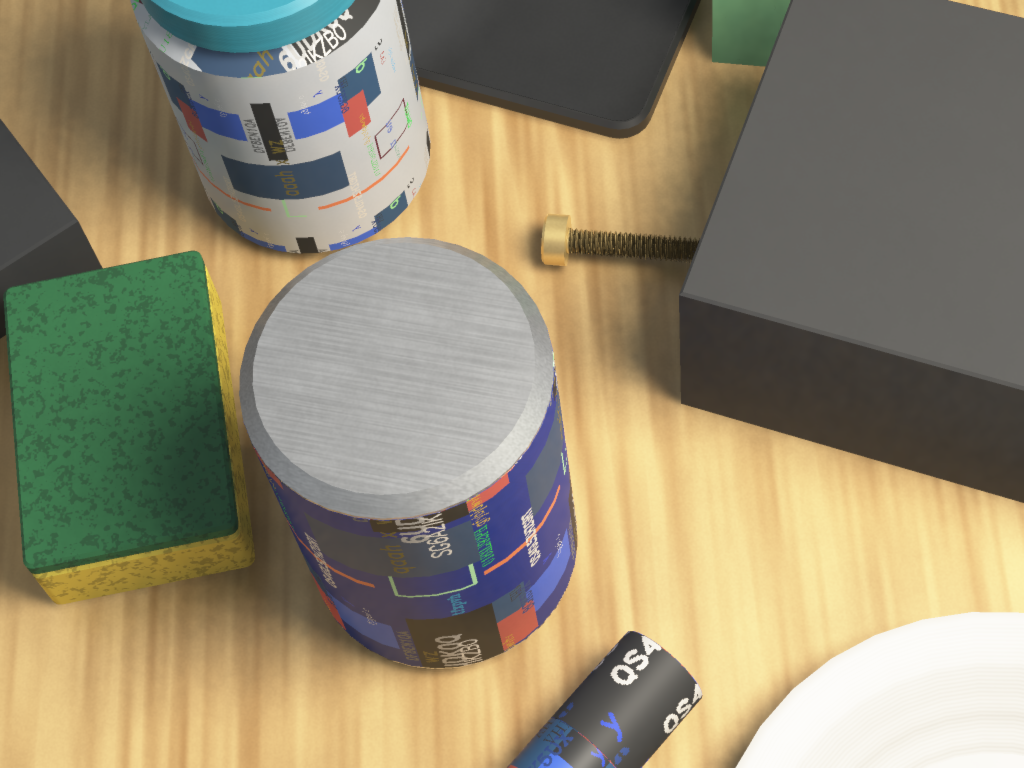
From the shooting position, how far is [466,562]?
48.2 centimetres

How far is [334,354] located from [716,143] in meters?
0.194

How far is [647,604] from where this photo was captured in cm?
55.0

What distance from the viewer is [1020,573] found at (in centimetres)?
54.5

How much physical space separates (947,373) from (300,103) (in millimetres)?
184

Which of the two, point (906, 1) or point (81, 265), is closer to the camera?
point (906, 1)

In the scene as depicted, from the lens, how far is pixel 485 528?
18.54 inches

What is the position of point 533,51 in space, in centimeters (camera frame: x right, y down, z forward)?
(0.7, -10.4, 62.9)

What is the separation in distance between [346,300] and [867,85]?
165mm

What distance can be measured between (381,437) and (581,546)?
0.389 feet

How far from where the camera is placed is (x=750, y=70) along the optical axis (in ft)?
2.063

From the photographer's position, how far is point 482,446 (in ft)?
1.489

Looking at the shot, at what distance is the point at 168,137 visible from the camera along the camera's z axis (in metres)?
0.635

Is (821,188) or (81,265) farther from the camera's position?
(81,265)

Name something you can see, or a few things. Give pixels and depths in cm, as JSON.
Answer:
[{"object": "bolt", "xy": [606, 243], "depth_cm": 59.2}]

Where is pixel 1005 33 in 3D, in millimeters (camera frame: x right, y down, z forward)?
(135, -96, 549)

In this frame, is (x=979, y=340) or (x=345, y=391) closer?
(x=345, y=391)

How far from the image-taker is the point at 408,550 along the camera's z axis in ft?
1.538
